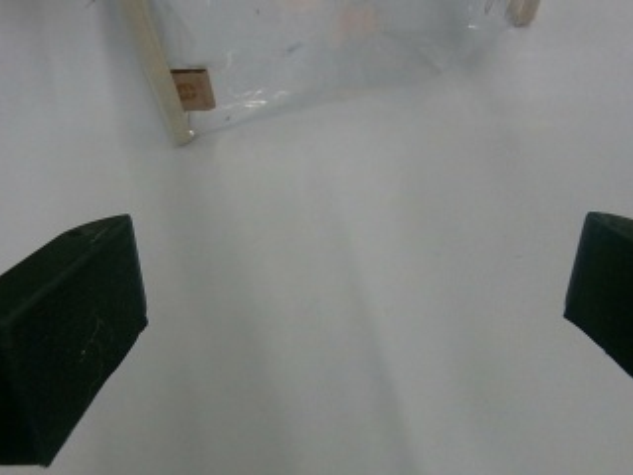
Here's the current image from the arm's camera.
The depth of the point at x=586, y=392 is 8.7 inches.
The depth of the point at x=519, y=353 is 9.0 inches.
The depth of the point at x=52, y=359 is 2.5 inches.
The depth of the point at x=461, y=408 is 8.8 inches.
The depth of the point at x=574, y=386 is 8.8 inches.
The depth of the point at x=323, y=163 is 10.0 inches.
